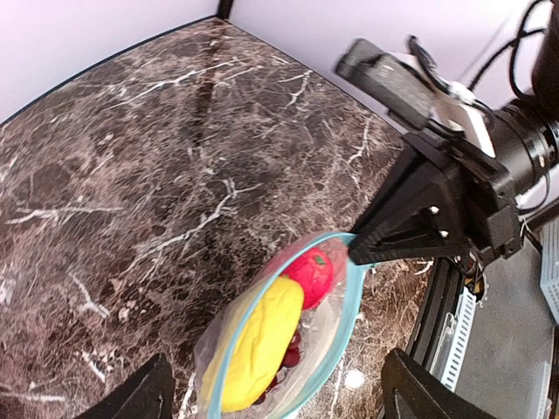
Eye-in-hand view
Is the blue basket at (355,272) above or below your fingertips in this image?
Above.
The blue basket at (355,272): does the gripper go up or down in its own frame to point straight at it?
Down.
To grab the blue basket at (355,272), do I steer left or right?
Right.
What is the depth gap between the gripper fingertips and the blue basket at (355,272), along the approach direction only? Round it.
11 centimetres.
